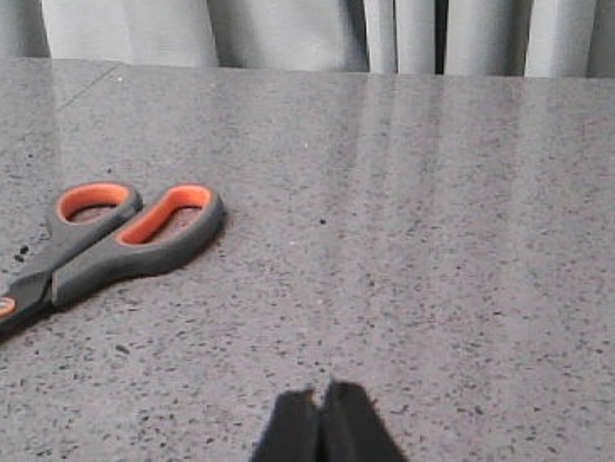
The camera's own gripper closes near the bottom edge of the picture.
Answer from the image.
left or right from the fingertips to the scissor handle seen at <128, 252>: Left
TCP approach offset of the scissor handle seen at <128, 252>: 20.0 centimeters
